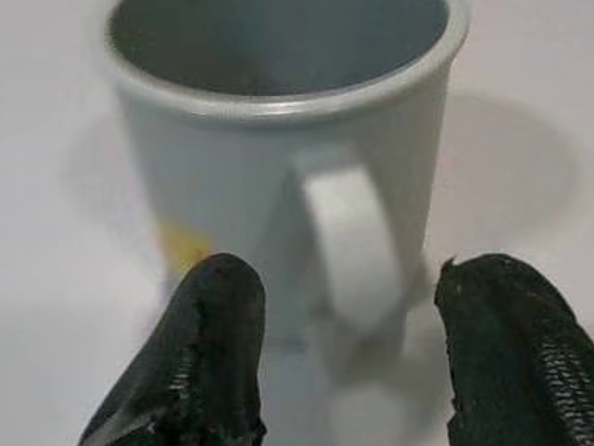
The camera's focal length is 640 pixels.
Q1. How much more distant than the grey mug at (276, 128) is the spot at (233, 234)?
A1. 0.023 m

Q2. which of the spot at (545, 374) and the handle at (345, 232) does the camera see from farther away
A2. The handle at (345, 232)

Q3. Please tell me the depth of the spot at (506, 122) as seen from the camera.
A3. 0.245 m

